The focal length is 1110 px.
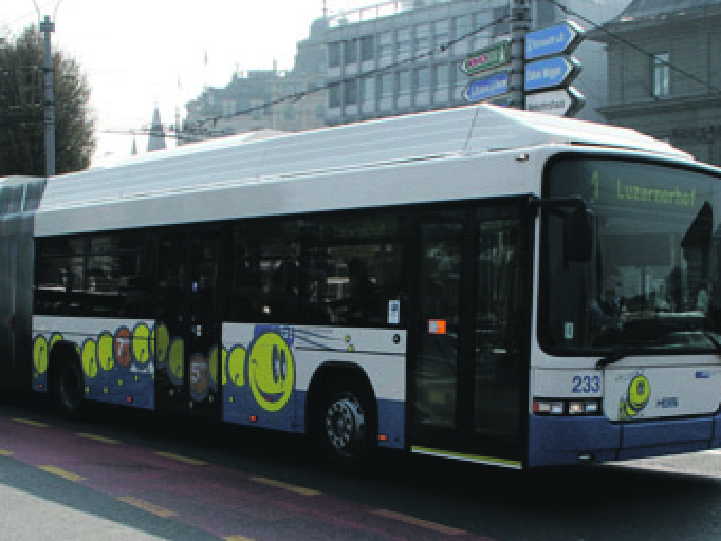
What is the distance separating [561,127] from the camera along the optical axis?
29.7 feet

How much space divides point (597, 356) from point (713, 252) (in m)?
1.65

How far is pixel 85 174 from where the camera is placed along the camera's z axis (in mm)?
13976

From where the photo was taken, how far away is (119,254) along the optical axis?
501 inches

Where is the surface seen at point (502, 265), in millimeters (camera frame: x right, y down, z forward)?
(1057, -38, 8429)

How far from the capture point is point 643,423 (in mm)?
8363

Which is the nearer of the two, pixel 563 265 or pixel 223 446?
pixel 563 265

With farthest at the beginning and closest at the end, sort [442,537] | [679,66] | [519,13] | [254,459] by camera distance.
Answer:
[679,66] > [519,13] > [254,459] > [442,537]

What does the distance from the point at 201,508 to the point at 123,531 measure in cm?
92

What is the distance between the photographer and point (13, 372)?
14.8 metres

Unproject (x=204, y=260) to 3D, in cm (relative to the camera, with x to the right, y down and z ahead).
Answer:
(-163, -10, 1146)

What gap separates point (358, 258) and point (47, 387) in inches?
244

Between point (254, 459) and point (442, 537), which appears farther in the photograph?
point (254, 459)

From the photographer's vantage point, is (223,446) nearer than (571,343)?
No

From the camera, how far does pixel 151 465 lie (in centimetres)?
1029

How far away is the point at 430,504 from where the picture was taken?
8678 millimetres

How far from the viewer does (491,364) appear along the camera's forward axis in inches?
331

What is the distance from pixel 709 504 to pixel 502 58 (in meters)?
10.6

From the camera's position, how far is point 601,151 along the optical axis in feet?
27.6

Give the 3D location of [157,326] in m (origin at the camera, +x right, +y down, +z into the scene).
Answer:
(-2.24, 0.62, 12.11)

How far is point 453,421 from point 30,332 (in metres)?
7.81

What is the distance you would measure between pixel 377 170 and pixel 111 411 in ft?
22.9

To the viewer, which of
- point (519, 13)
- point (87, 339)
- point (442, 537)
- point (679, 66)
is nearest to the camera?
point (442, 537)
